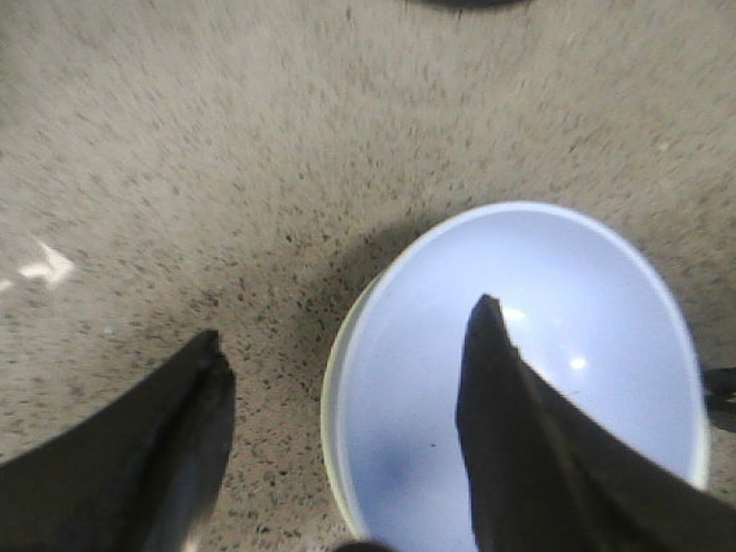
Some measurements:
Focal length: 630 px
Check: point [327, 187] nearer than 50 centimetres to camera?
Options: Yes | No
Yes
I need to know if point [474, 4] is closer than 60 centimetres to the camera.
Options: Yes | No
Yes
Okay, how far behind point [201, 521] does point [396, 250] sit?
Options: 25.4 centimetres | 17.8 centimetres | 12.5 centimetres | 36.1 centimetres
17.8 centimetres
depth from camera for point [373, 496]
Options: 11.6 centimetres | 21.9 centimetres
21.9 centimetres
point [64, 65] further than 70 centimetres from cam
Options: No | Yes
No
